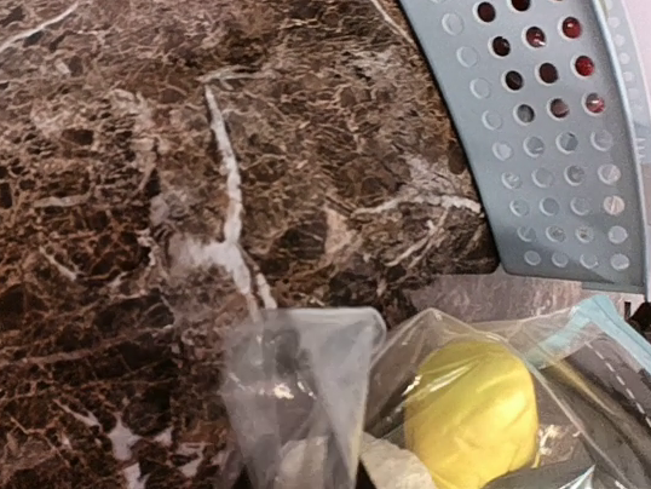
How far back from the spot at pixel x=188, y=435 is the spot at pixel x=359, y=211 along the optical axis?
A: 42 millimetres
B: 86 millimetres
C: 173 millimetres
A
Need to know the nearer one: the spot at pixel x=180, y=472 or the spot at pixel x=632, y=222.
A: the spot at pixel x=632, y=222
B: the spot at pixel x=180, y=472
B
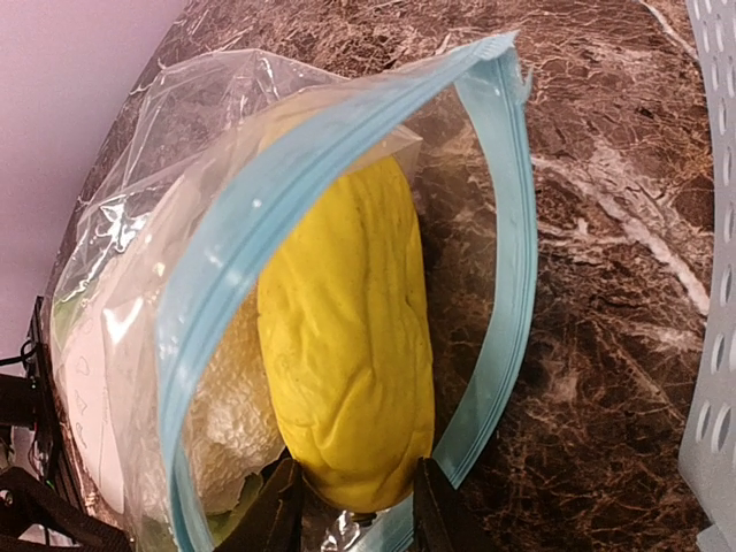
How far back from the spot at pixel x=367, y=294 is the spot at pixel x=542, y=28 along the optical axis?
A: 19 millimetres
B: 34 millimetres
B
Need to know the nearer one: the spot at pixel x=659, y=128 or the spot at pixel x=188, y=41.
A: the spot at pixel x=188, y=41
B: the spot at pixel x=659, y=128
B
